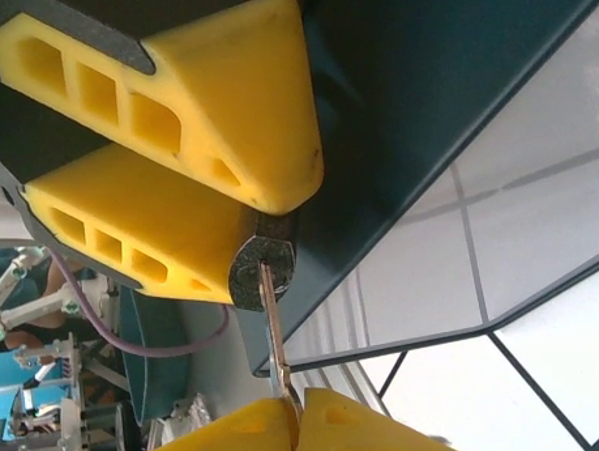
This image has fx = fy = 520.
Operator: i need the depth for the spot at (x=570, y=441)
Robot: Maybe 20.9 centimetres.
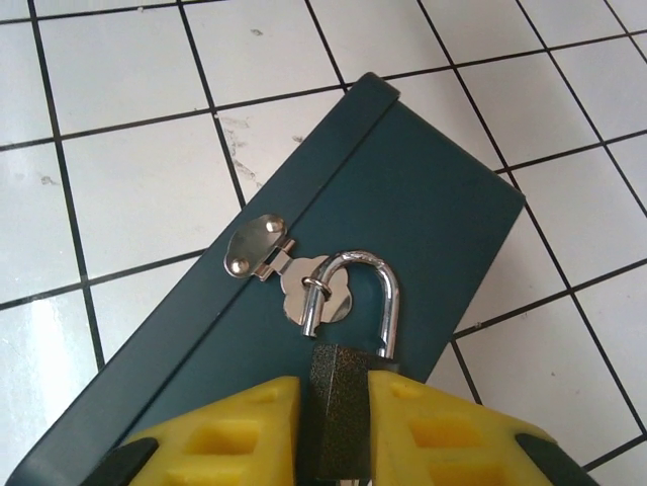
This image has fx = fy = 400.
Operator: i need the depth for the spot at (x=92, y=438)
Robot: Maybe 9.8 centimetres.
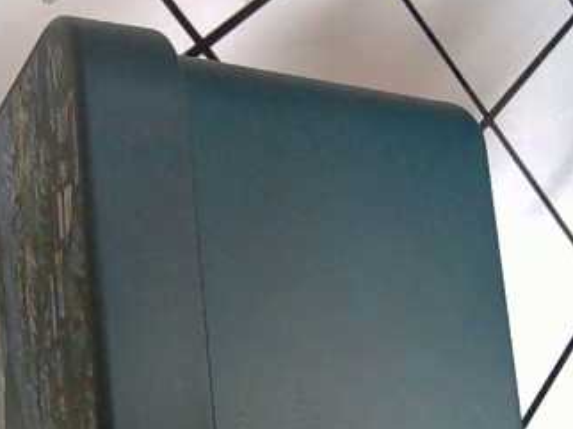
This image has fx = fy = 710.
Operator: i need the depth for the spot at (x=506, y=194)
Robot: Maybe 32.6 centimetres.
